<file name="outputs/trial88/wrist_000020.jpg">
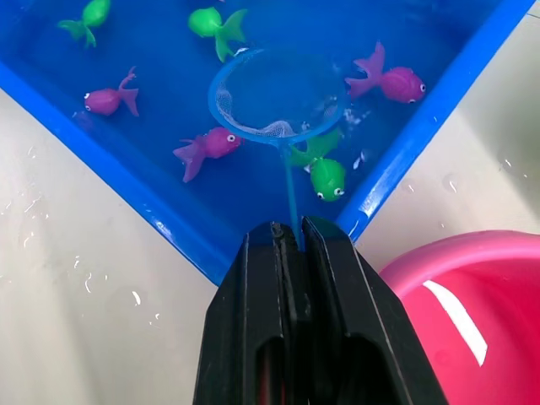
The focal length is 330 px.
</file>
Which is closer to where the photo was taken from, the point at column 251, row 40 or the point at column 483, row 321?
The point at column 483, row 321
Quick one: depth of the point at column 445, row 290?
Approx. 17.0 cm
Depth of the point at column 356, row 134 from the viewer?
Approx. 18.2 cm
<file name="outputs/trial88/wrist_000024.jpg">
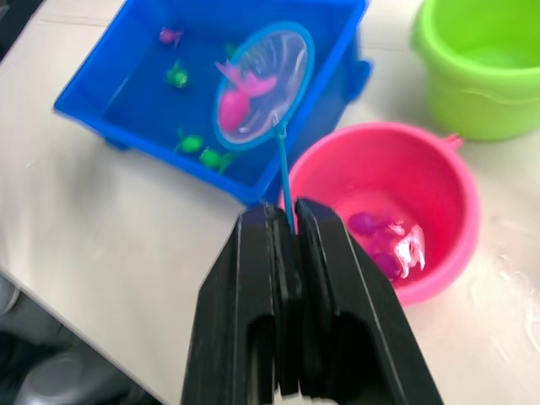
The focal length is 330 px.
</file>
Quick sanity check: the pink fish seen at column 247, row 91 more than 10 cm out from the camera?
Yes
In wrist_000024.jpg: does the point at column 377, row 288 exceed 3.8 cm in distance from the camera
Yes
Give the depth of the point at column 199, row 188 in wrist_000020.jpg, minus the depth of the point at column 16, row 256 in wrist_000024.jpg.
-25.4 cm
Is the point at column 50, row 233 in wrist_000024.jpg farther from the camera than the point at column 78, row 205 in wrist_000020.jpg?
Yes
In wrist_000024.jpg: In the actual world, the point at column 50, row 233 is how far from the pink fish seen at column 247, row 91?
Approx. 38.4 cm
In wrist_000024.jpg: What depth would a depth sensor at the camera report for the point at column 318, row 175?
Approx. 23.4 cm
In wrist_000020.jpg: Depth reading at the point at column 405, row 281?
Approx. 10.9 cm
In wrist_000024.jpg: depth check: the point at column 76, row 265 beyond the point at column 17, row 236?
No
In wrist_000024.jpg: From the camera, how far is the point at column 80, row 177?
Approx. 45.7 cm
